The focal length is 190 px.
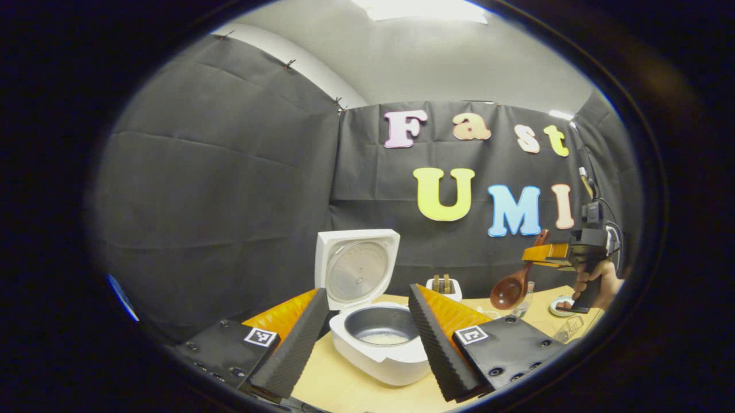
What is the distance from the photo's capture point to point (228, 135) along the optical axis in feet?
1.722

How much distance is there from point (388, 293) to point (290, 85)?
5.056ft

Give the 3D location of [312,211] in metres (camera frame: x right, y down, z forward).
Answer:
(-0.327, 0.018, 1.046)

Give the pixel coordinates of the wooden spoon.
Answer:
[511,286]

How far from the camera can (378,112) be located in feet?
4.017

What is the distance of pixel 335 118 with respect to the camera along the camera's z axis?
1.262 metres

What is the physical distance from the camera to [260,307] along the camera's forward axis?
0.638 metres

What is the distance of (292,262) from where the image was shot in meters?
0.873

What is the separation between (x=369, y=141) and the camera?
1.201 m

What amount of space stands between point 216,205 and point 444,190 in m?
1.095

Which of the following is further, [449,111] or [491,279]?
[449,111]

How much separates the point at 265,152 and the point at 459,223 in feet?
3.497

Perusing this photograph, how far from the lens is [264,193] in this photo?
742 mm

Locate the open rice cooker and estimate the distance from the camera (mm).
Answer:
[379,338], 447 mm

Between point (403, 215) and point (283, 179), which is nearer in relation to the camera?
point (283, 179)

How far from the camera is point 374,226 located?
3.508 ft

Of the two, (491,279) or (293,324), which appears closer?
(293,324)

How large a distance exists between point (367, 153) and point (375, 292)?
3.227 ft

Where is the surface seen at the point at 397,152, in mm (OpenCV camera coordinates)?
(186, -406, 1113)
